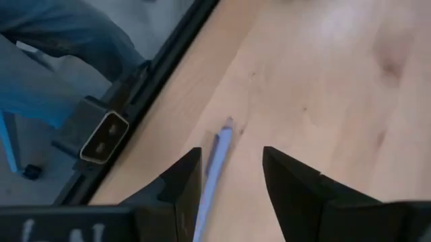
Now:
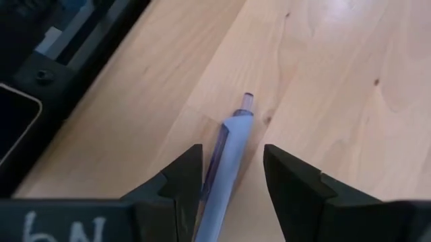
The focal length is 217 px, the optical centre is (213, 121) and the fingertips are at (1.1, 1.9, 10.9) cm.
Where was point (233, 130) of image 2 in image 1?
[221, 137]
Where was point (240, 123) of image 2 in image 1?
[225, 134]
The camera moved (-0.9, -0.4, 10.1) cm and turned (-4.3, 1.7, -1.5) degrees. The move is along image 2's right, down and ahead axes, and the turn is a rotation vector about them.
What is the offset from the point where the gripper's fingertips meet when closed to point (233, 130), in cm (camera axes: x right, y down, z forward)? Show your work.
In image 1: (221, 137)
Lens distortion: small
With the camera's turn undone = (221, 137) rotated by (4.3, -1.7, 1.5) degrees = (214, 121)
Disparity in x = 214 - 233 = -19 px
Pixels from centre = 214 - 213 = 1 px
Depth = (focal length × move right - pixels from centre × move ahead) / disparity = (217 × (-0.9) - 1 × 10.1) / (-19) = (-195.3 - 10.1) / (-19) = -205.4 / (-19) = 10.8 cm
Right of the camera = (x - centre x) × depth / focal length = (233 - 213) × 10.8 / 217 = 1.0 cm
Down from the camera = (y - centre y) × depth / focal length = (130 - 121) × 10.8 / 217 = 0.4 cm
From the fingertips = (right, down, depth) - fingertips = (1.0, 0.4, 10.8) - (1.1, 1.9, 10.9) = (-0.1, -1.5, -0.1) cm
Would the fingertips close on that exact spot? maybe
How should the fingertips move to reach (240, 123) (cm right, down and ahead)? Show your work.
In image 1: (225, 134)
Lens distortion: small
With the camera's turn undone = (225, 134) rotated by (4.3, -1.7, 1.5) degrees = (218, 118)
Disparity in x = 218 - 240 = -22 px
Pixels from centre = 218 - 213 = 5 px
Depth = (focal length × move right - pixels from centre × move ahead) / disparity = (217 × (-0.9) - 5 × 10.1) / (-22) = (-195.3 - 50.5) / (-22) = -245.8 / (-22) = 11.2 cm
Right of the camera = (x - centre x) × depth / focal length = (240 - 213) × 11.2 / 217 = 1.4 cm
Down from the camera = (y - centre y) × depth / focal length = (123 - 121) × 11.2 / 217 = 0.1 cm
From the fingertips = (right, down, depth) - fingertips = (1.4, 0.1, 11.2) - (1.1, 1.9, 10.9) = (0.3, -1.8, 0.3) cm
Would the fingertips close on that exact spot? maybe
